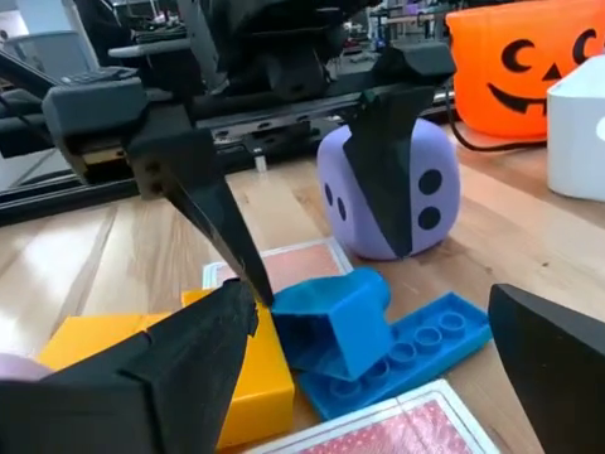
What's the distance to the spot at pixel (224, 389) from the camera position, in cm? 9.0 cm
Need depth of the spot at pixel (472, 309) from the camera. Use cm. 20.4 cm
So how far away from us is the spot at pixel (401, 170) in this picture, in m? 0.195 m
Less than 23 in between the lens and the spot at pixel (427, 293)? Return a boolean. true
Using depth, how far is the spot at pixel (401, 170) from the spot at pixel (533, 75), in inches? 12.3 in
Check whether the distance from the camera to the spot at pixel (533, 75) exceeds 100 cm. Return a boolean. false
